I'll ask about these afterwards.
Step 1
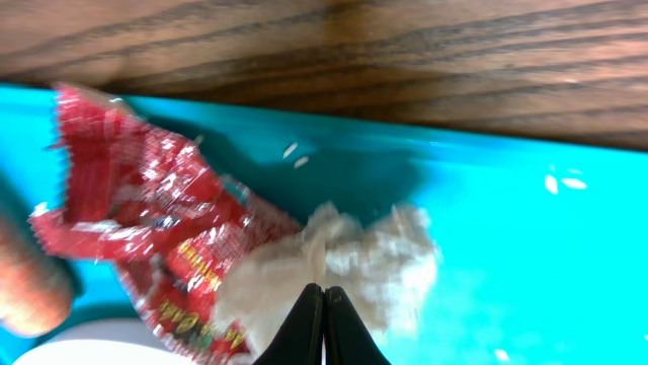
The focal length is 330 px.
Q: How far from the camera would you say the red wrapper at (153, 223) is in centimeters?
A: 11.8
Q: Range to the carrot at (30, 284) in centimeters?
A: 14.5
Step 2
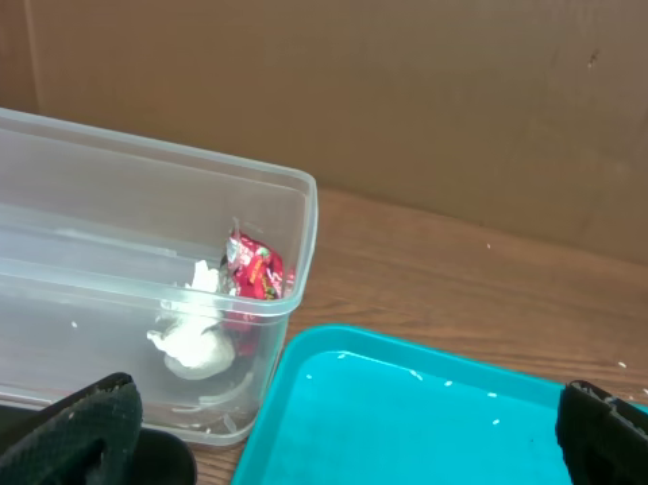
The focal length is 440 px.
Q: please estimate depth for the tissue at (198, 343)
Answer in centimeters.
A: 26.9
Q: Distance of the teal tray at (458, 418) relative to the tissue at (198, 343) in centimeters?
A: 18.9
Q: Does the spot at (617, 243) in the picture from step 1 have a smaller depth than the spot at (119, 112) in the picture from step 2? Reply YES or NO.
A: YES
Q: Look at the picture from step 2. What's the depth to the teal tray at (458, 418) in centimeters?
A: 30.9
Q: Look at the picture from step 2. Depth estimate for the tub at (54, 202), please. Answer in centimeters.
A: 39.6
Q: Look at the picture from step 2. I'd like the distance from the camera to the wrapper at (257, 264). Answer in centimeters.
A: 37.5
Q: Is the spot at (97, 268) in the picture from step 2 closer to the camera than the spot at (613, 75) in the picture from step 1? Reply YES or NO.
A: NO
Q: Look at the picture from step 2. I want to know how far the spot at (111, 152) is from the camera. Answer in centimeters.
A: 36.2
